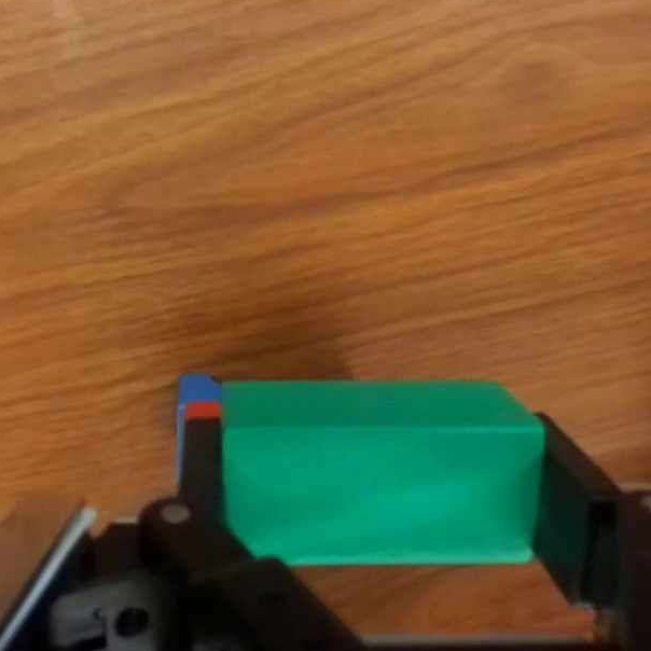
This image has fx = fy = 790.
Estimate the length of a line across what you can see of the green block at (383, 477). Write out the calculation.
True size ≈ 3.7 cm
Edge pixels: (383, 383), (383, 563)
Size in the image = 563 - 383 = 180 px
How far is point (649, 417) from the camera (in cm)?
27.2
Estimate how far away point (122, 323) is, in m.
0.256
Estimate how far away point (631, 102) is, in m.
0.240
